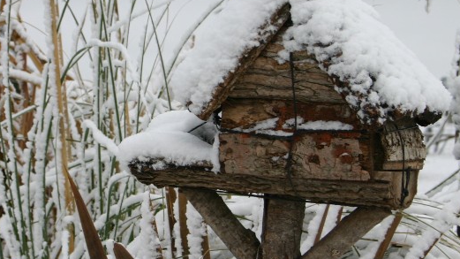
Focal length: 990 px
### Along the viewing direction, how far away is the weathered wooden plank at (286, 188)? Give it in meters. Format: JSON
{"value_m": 1.2}

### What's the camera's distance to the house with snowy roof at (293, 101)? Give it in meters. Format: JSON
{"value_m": 1.2}

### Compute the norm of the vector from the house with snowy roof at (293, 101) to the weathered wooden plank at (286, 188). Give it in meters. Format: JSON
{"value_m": 0.1}

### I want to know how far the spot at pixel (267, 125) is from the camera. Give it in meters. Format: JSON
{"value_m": 1.2}

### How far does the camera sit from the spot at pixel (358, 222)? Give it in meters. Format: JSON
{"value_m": 1.2}

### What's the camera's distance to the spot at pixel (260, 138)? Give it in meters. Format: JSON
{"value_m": 1.2}

